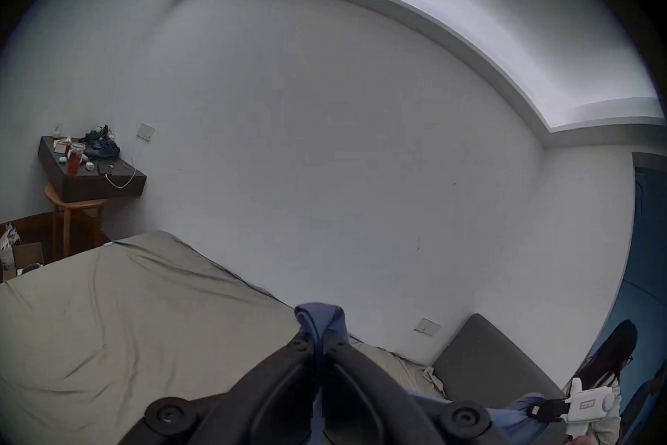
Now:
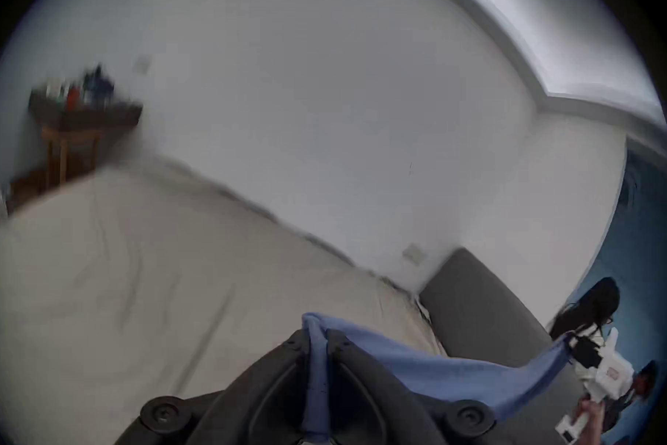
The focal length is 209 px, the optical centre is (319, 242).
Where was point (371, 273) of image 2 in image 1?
[381, 348]
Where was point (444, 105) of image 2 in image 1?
[448, 167]
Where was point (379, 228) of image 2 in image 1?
[388, 306]
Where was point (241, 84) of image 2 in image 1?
[239, 160]
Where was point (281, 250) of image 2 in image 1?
[284, 338]
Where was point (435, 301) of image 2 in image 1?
[449, 373]
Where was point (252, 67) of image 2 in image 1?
[250, 141]
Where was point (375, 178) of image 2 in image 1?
[381, 256]
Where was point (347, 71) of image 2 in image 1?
[347, 143]
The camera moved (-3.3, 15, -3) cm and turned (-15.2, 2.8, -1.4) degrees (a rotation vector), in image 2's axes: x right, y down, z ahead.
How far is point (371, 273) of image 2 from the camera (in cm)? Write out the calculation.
Same point in image 1: (381, 348)
Lens distortion: too large to triangulate
Depth by eye ≈ 135.1 cm
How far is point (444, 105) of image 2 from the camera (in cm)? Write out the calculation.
Same point in image 1: (448, 167)
Lens distortion: too large to triangulate
Depth by eye ≈ 87.0 cm
